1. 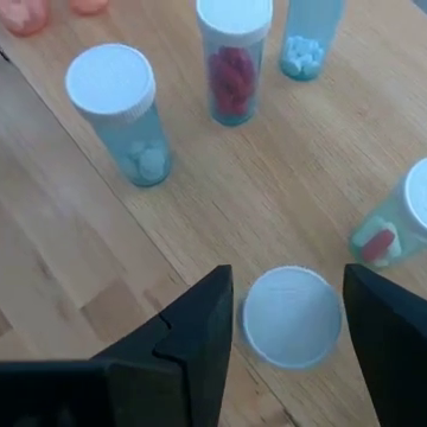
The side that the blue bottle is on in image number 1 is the right.
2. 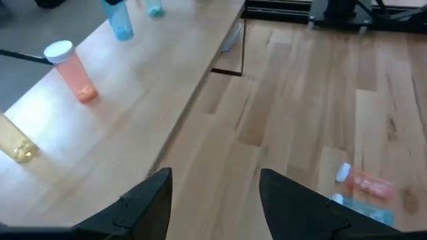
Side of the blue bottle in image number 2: left.
